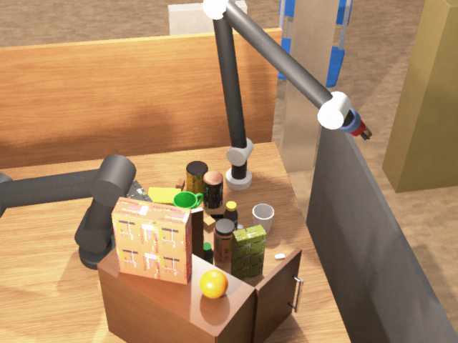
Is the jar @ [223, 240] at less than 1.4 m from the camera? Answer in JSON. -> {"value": false}
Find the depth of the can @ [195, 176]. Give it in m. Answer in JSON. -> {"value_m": 2.07}
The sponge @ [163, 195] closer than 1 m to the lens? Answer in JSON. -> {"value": false}
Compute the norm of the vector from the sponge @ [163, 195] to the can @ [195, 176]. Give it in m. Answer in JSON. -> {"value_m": 0.13}
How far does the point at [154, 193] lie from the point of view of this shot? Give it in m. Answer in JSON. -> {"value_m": 2.11}
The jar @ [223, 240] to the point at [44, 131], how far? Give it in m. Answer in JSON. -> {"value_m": 0.83}
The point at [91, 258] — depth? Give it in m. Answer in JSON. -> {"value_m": 1.88}
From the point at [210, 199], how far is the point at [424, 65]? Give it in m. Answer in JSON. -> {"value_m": 1.53}
